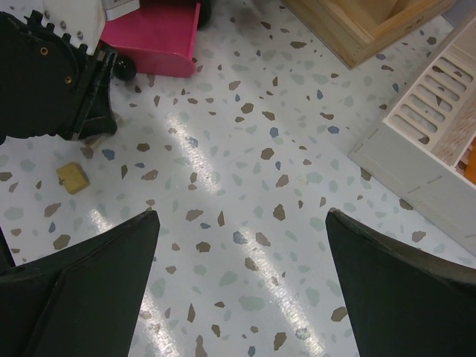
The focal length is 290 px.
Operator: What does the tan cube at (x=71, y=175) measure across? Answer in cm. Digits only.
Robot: 2.8
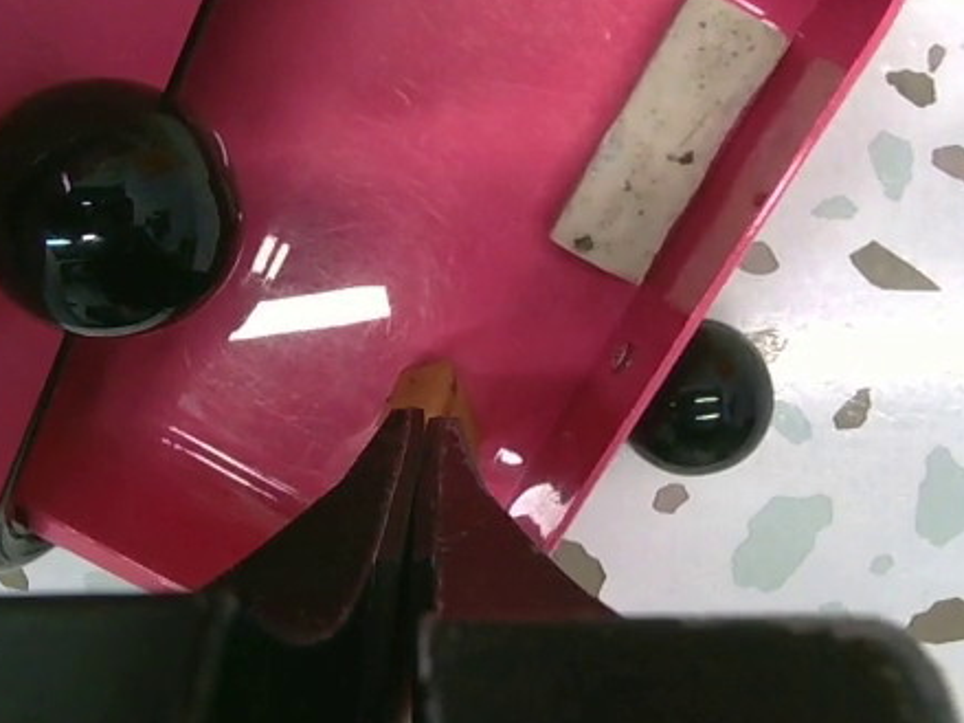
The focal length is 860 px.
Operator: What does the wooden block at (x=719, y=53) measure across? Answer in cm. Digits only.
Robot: 2.0
